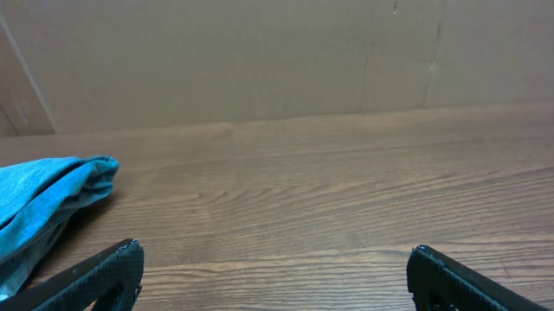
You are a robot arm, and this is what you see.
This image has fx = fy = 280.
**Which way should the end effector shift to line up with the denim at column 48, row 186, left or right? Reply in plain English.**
With the gripper as reference, the denim at column 48, row 186 sits to the left.

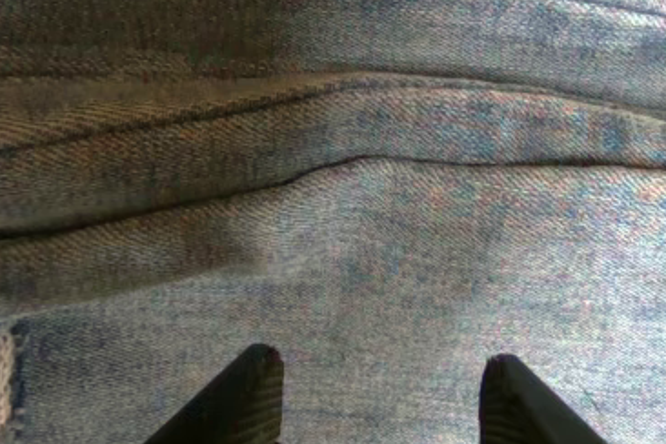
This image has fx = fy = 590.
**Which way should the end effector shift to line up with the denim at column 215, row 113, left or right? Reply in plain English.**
With the gripper as reference, the denim at column 215, row 113 sits to the left.

